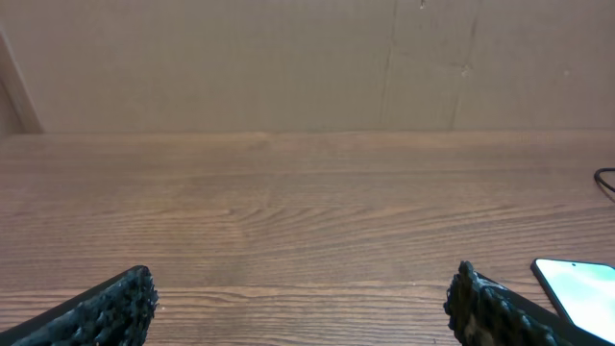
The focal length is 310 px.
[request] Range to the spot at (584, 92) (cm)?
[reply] Around 58.8cm.
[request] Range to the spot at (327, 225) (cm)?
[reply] Around 37.2cm.
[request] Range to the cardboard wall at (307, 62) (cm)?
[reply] Around 54.6cm.
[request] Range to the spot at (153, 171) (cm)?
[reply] Around 48.2cm.
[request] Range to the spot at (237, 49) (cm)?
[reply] Around 53.1cm.
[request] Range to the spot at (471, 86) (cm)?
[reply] Around 57.7cm.
